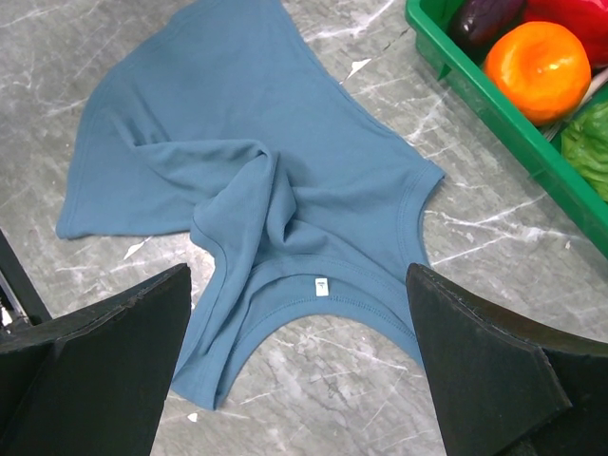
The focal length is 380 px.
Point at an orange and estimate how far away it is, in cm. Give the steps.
Pixel: (539, 66)
Endpoints: (507, 33), (578, 103)
Apparent size = √((578 − 507)² + (103 − 33)²) = 100 px
Actual size ≈ 8.1 cm
Distance from the camera = focal length × actual size / apparent size = 380 × 8.1 / 100 = 30.8 cm
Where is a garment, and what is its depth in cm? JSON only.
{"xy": [300, 222], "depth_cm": 35.1}
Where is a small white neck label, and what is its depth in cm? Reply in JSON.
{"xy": [321, 287], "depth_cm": 35.0}
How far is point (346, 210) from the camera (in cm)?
35.8
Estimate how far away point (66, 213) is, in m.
0.400
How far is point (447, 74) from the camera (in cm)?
35.2
